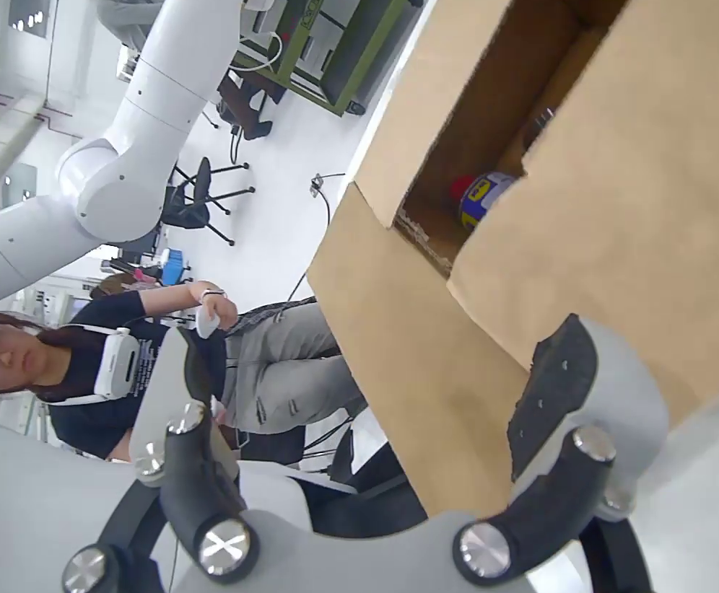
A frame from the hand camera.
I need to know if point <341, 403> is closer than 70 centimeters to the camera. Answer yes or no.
No
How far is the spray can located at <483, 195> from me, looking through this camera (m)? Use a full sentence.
From the viewpoint of this photo, the spray can located at <483, 195> is 0.328 meters away.
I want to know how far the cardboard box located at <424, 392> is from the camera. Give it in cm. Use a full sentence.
Looking through the camera, the cardboard box located at <424, 392> is about 23.9 centimeters away.
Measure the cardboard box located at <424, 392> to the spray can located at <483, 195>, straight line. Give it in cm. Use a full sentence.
From the cardboard box located at <424, 392> to the spray can located at <483, 195> it is 20.0 centimeters.
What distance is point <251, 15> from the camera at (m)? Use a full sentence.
From where the picture was taken, point <251, 15> is about 1.602 meters away.
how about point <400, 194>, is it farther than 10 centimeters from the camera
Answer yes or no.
Yes
